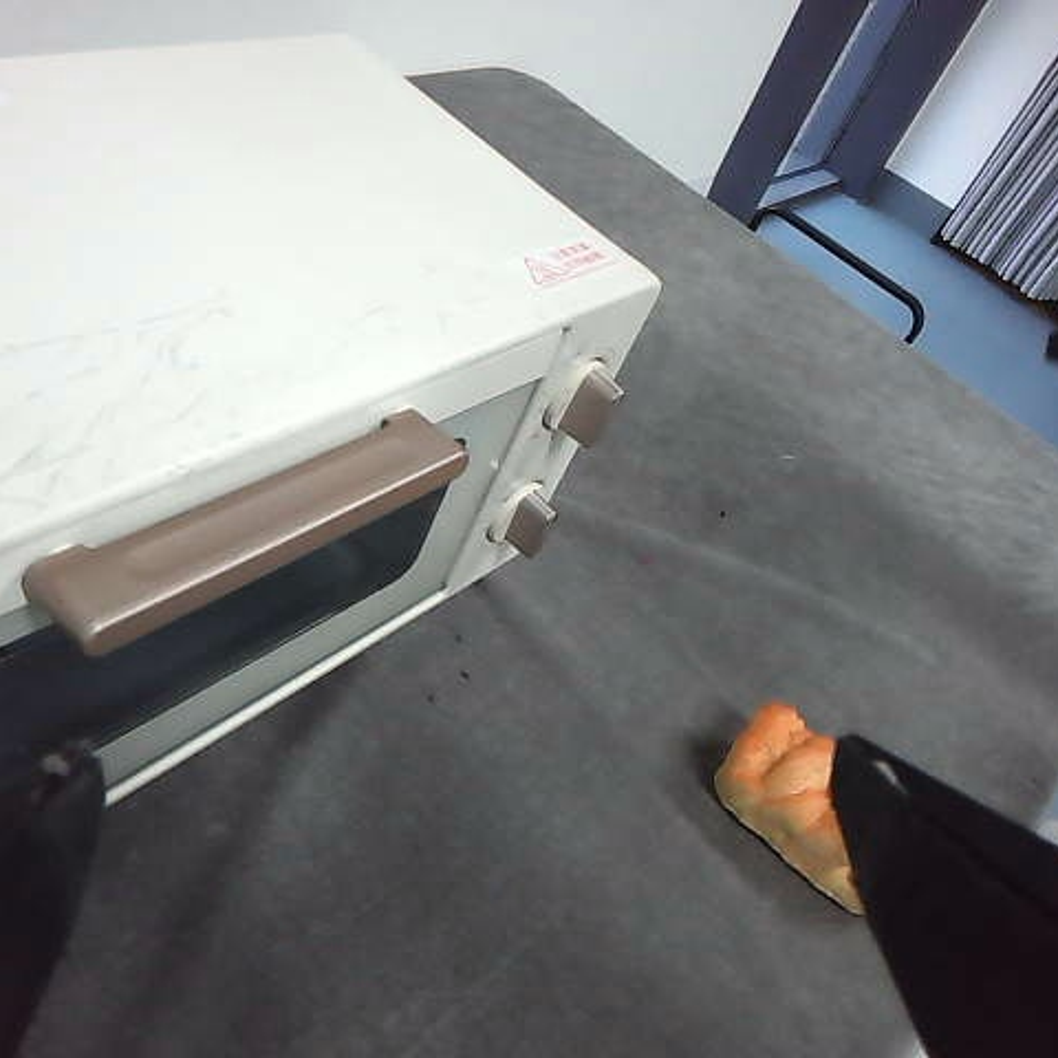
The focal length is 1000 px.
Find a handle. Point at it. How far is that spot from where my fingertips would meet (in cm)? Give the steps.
Where the fingertips would meet: pixel (478, 770), depth ~ 12.3 cm
Handle: pixel (245, 532), depth ~ 27.0 cm
Forward = object depth - fingertip depth = 27.0 - 12.3 = 14.7 cm
Right of the fingertips ~ -6.2 cm
Down from the fingertips ~ -2.9 cm
Total distance = sqrt(forward**2 + right**2 + down**2) = sqrt(14.7**2 + (-6.2)**2 + (-2.9)**2) = 16.2 cm
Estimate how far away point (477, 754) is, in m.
0.48
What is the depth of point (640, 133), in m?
1.46
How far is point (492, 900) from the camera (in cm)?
42.9
